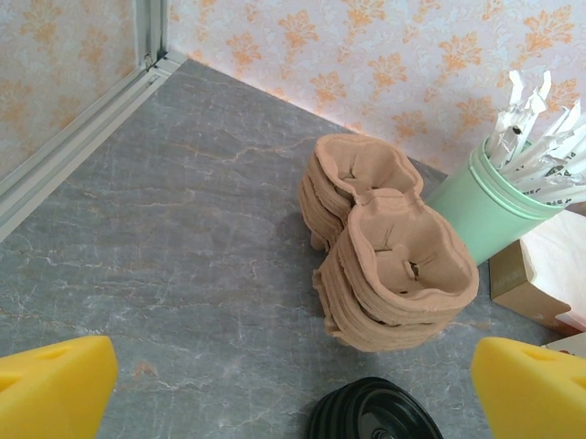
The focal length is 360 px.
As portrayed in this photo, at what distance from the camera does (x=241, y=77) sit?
1.937 feet

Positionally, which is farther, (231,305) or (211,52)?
(211,52)

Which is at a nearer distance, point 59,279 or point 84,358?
point 84,358

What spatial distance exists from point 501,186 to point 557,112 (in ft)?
0.834

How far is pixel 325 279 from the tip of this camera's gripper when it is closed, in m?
0.243

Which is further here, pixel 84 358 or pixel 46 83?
pixel 46 83

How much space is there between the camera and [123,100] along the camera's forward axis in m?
0.494

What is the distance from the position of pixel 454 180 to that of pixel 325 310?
0.676 ft

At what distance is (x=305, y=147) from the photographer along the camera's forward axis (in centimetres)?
52.2

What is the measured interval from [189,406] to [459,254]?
262mm

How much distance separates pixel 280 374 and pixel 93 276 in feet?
0.648

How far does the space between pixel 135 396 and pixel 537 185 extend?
1.284 feet

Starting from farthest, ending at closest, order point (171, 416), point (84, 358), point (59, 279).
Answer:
point (59, 279) → point (171, 416) → point (84, 358)

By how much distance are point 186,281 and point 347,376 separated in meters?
0.184

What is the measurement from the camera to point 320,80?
1.833ft

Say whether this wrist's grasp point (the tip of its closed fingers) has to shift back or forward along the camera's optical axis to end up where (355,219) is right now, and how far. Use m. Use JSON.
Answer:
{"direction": "forward", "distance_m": 0.209}

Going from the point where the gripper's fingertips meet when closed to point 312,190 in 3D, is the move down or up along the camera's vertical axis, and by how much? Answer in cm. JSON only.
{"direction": "up", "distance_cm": 6.6}

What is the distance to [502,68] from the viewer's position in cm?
47.4

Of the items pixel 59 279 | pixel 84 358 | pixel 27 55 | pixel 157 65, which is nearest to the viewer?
pixel 84 358

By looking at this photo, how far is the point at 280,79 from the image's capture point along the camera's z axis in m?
0.574

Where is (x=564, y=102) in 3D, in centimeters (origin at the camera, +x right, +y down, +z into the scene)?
(37.4, -16.0, 48.4)

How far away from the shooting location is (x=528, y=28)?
1.428 ft

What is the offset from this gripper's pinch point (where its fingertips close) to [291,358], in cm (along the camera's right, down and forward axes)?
(0.2, 9.8, 25.1)

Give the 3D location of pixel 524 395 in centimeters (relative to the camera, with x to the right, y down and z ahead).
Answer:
(4.9, 3.7, 7.5)

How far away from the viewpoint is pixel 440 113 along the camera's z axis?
1.780 ft

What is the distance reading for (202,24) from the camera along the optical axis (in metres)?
0.545

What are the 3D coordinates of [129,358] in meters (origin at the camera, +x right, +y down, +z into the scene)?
(-0.136, 0.119, 0.305)
